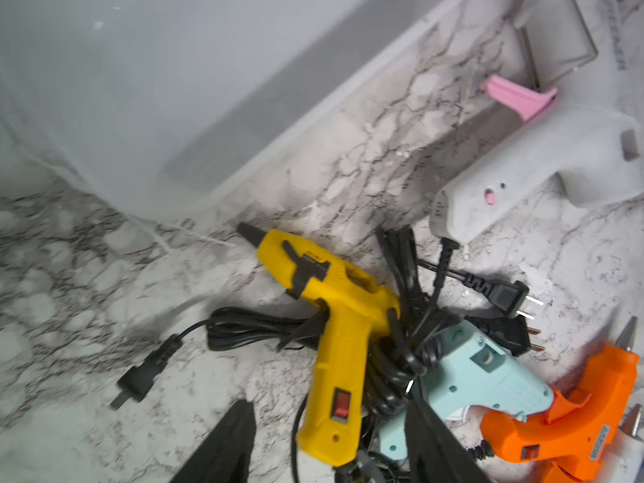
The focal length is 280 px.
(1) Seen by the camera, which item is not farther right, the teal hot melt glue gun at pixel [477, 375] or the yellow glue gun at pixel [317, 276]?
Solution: The yellow glue gun
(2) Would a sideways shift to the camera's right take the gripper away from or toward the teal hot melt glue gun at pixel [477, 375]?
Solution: Toward
